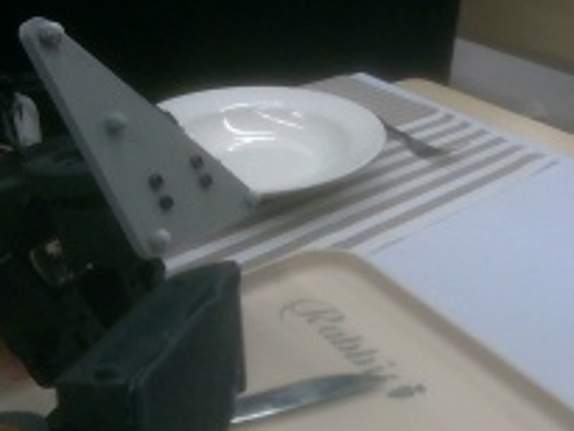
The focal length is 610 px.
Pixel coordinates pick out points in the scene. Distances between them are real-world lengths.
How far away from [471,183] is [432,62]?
90.3 centimetres

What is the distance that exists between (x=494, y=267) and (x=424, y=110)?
0.282 metres

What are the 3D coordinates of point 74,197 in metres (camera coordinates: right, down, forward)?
(-0.066, -0.005, 0.211)

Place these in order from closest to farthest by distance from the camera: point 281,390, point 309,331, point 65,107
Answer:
point 65,107, point 281,390, point 309,331

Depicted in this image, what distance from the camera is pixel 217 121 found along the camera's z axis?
0.562 meters

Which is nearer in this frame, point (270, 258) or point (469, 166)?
point (270, 258)

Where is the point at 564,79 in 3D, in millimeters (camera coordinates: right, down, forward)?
(779, -387, 1630)

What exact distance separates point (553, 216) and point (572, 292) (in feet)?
0.319

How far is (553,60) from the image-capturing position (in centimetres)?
164.2

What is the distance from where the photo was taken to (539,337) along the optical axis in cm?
33.2

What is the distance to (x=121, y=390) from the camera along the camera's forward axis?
0.065 m

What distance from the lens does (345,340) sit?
0.334 metres

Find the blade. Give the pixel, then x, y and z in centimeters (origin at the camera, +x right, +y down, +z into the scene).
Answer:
(315, 393), at (1.4, 8.9, 30.2)

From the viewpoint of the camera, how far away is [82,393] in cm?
6.6

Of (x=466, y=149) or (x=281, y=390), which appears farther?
(x=466, y=149)

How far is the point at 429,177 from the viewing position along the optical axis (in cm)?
50.5

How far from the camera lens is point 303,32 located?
1092 millimetres

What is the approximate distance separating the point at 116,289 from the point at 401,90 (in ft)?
1.652
